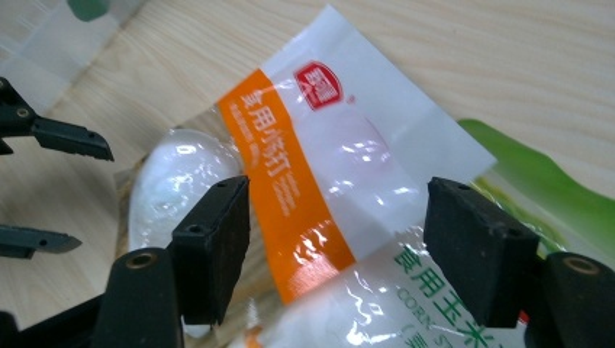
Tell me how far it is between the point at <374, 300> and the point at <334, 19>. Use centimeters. Close to 15.8 cm.
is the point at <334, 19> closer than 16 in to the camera Yes.
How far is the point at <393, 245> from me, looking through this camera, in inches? Roughly 5.4 in from the viewpoint.
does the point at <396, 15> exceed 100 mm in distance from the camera Yes.
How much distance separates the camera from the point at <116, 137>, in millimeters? Roughly 261 mm from the viewpoint.
